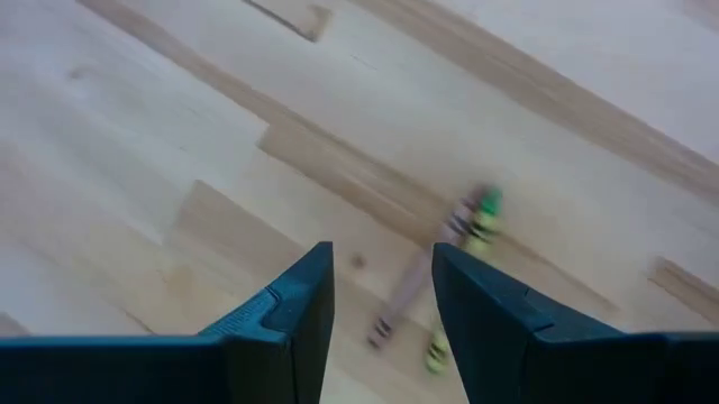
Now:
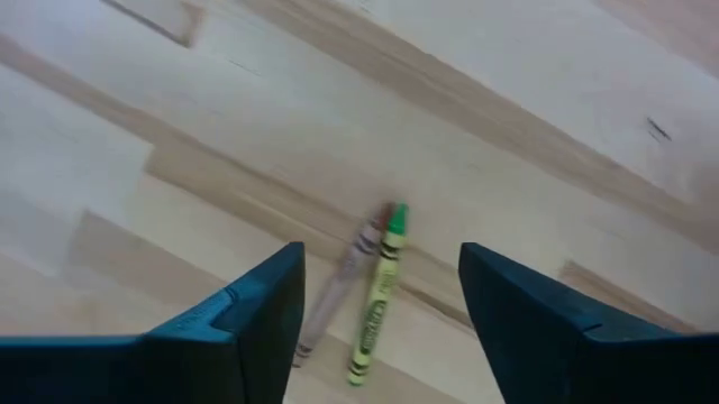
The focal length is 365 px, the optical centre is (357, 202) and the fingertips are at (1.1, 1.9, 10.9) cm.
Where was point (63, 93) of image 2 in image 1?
[199, 76]
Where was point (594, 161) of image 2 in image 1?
[688, 159]
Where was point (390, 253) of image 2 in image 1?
[481, 233]
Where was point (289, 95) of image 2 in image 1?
[399, 86]
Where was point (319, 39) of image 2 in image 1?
[431, 40]
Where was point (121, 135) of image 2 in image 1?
[243, 114]
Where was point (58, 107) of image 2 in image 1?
[193, 87]
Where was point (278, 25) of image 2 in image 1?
[395, 26]
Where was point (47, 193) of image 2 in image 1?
[169, 163]
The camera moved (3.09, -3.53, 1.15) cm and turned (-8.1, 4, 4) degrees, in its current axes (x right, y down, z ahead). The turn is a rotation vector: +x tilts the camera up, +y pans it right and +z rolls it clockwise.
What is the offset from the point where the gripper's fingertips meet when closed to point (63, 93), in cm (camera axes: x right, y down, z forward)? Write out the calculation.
Same point in image 1: (199, 76)
Lens distortion: small
With the camera's turn undone = (199, 76) rotated by (8.1, -4, -4) degrees = (146, 23)
Shift in x = 146 − 63 = 83 px
Pixels from centre = 146 − 357 = -211 px
Depth = (focal length × move right − pixels from centre × move ahead) / shift = (365 × 3.09 − (-211) × 1.15) / 83 = (1127.85 − (-242.65)) / 83 = 1370.5 / 83 = 16.5 cm
Right of the camera ≈ -13.5 cm
Down from the camera ≈ -5.0 cm
From the fingertips = (right, down, depth) − fingertips = (-13.5, -5.0, 16.5) − (1.1, 1.9, 10.9) = (-14.6, -6.9, 5.6) cm
Between the fingers? no
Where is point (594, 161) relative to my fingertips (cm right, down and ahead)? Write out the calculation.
Same point in image 1: (688, 159)
Lens distortion: small
With the camera's turn undone = (688, 159) rotated by (8.1, -4, -4) degrees = (648, 88)
Shift in y = 88 − 161 = -73 px
Pixels from centre = 88 − 202 = -114 px
Depth = (focal length × move down − pixels from centre × move ahead) / shift = (365 × (-3.53) − (-114) × 1.15) / (-73) = (-1288.45 − (-131.1)) / (-73) = -1157.35 / (-73) = 15.9 cm
Right of the camera ≈ 10.5 cm
Down from the camera ≈ -1.8 cm
From the fingertips = (right, down, depth) − fingertips = (10.5, -1.8, 15.9) − (1.1, 1.9, 10.9) = (9.4, -3.7, 5.0) cm
Between the fingers? no
